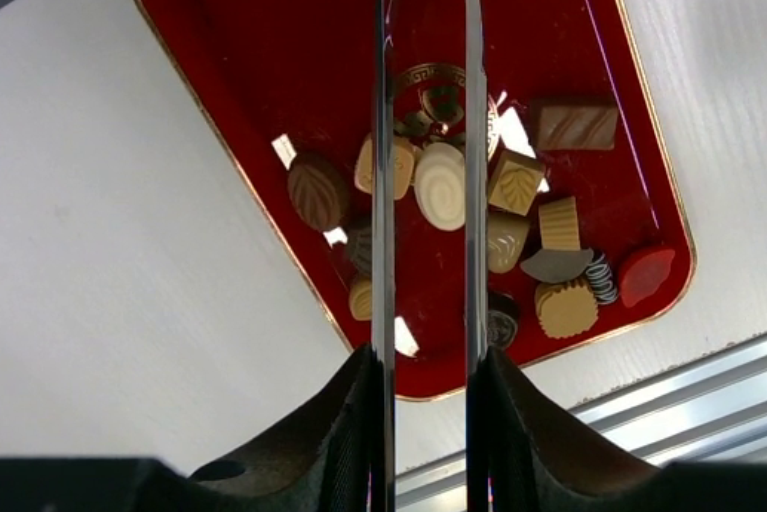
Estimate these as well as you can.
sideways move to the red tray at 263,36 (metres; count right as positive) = -0.07
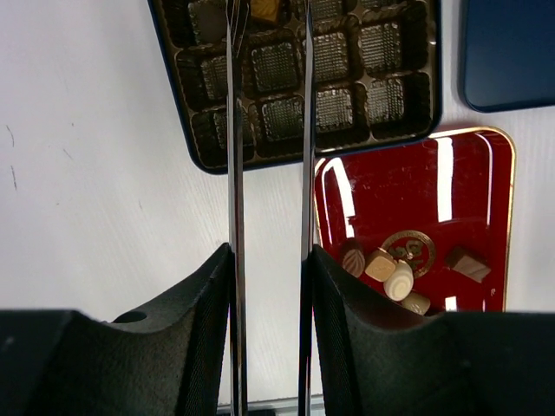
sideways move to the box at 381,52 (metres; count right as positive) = 0.09
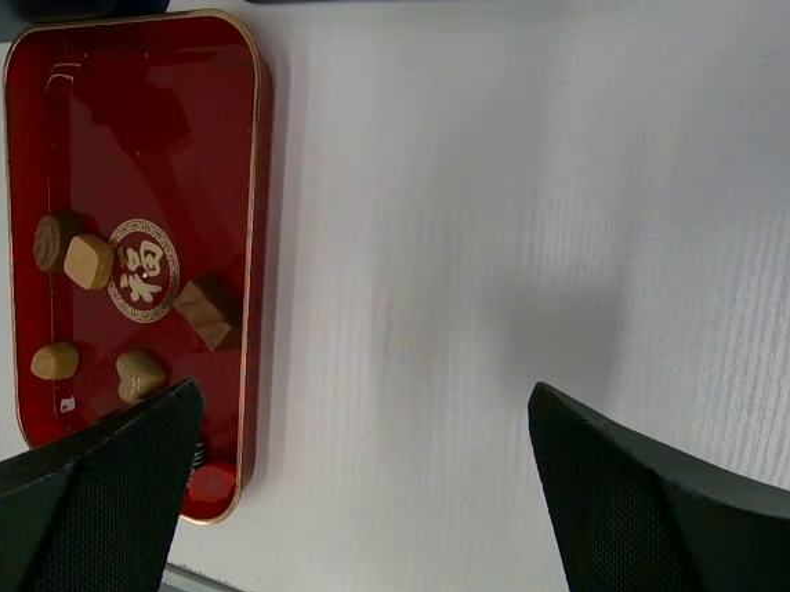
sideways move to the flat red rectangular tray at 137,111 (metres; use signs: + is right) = -0.12
